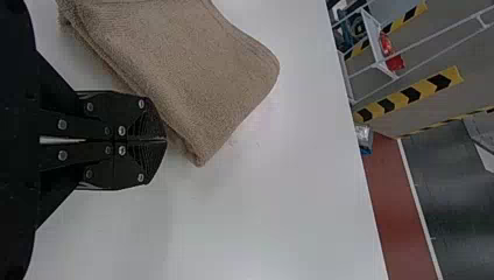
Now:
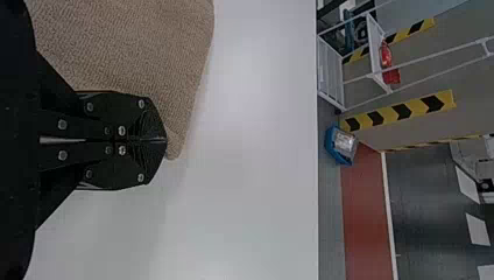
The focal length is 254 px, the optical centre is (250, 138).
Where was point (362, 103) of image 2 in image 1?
[371, 93]
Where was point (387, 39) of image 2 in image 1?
[384, 29]
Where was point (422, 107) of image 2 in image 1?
[430, 87]
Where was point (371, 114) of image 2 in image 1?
[381, 102]
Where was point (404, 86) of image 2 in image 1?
[409, 70]
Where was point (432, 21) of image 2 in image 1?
[425, 6]
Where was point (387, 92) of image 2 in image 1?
[393, 79]
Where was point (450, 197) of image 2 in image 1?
[475, 176]
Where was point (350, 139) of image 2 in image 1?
[365, 129]
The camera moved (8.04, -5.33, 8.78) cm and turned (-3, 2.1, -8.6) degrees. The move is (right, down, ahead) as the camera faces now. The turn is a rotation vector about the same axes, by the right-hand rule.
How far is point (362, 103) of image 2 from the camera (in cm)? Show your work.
In image 1: (371, 93)
Lens distortion: small
Without the rotation = (371, 93) rotated by (3, -2.1, 8.6) degrees = (367, 98)
Shift in x = 367 - 362 = 5 px, too small to triangulate
Estimated depth ~ 198.4 cm
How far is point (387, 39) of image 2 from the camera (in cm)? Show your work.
In image 1: (384, 29)
Lens distortion: small
Without the rotation = (384, 29) rotated by (3, -2.1, 8.6) degrees = (391, 36)
Shift in x = 391 - 387 = 4 px, too small to triangulate
Estimated depth ~ 204.4 cm
